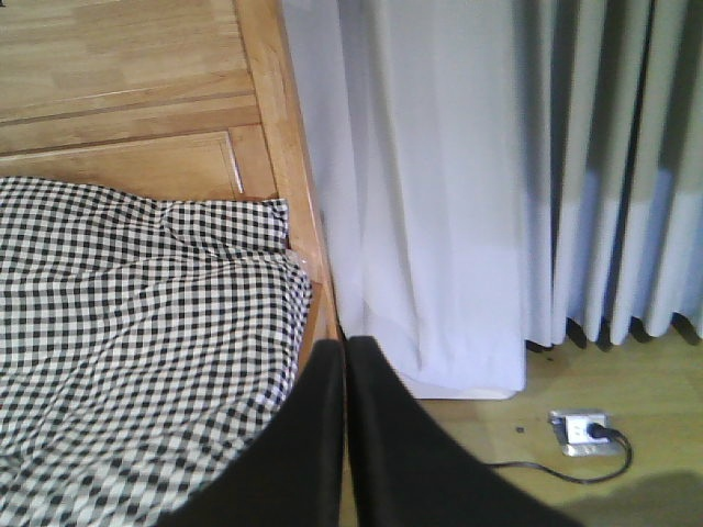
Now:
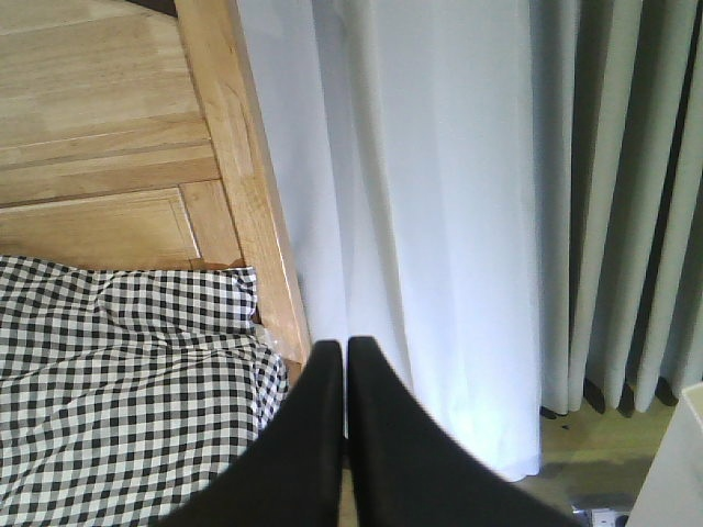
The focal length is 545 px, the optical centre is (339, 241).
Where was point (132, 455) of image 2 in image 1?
[195, 324]
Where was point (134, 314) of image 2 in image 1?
[191, 232]
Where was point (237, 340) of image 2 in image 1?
[272, 256]
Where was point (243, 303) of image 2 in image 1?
[276, 228]
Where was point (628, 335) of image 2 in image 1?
[604, 275]
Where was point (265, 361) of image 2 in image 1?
[294, 273]
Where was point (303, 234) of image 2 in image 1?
[325, 177]
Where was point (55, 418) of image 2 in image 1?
[136, 299]
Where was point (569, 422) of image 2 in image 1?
[553, 355]
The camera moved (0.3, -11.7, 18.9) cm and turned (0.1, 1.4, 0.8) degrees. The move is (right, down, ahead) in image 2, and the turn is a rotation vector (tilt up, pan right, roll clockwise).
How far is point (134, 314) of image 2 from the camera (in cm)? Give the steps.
Same point in image 1: (191, 232)
Lens distortion: small
With the camera's turn undone = (191, 232) rotated by (-0.1, -1.4, -0.8) degrees = (177, 235)
Shift in y = 235 - 314 = -79 px
Pixels from centre = 235 - 241 = -6 px
Depth = (focal length × move down - pixels from centre × move ahead) / shift = (545 × (-11.7) - (-6) × 18.9) / (-79) = (-6376.5 - (-113.4)) / (-79) = -6263.1 / (-79) = 79.3 cm
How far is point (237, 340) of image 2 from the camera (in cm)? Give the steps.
Same point in image 1: (272, 256)
Lens distortion: small
With the camera's turn undone = (272, 256) rotated by (-0.1, -1.4, -0.8) degrees = (259, 258)
Shift in y = 258 - 340 = -82 px
Pixels from centre = 258 - 241 = 17 px
Depth = (focal length × move down - pixels from centre × move ahead) / shift = (545 × (-11.7) - 17 × 18.9) / (-82) = (-6376.5 - 321.3) / (-82) = -6697.8 / (-82) = 81.7 cm
